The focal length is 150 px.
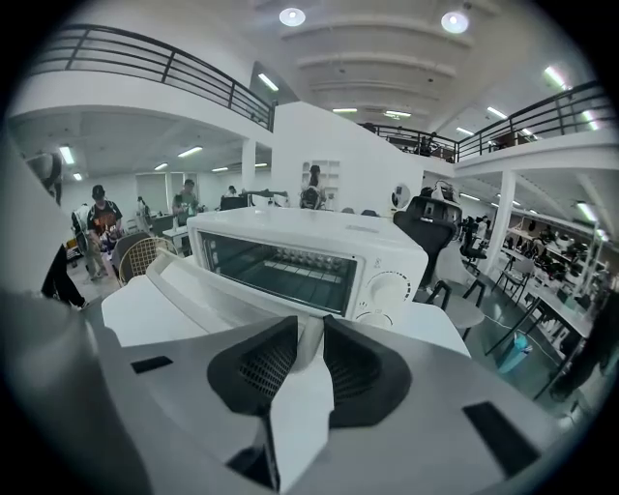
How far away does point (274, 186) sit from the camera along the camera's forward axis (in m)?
3.631

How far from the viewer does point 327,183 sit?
3.348 meters

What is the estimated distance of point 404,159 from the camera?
2.853 m

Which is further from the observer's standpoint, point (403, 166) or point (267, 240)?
point (403, 166)

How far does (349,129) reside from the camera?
9.330ft

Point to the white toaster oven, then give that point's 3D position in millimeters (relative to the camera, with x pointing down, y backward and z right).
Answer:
(387,256), at (11, -156, 89)

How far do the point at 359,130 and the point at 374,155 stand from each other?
0.716 m

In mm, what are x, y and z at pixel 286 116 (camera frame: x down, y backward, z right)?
(-3388, -3012, -604)

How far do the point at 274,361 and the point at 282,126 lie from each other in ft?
14.696

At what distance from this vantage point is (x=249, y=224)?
215mm

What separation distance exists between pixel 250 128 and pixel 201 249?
3.735 m

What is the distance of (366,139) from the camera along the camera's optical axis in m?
2.866

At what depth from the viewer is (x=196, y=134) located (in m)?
2.316

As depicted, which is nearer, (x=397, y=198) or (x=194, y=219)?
(x=194, y=219)

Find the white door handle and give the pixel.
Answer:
(308, 341)

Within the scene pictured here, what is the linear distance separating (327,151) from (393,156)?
1.595 metres

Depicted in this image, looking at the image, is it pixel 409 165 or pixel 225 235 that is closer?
pixel 225 235

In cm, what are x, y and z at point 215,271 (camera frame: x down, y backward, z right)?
(6.1, -32.6, -23.8)

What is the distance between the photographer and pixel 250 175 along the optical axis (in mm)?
3089
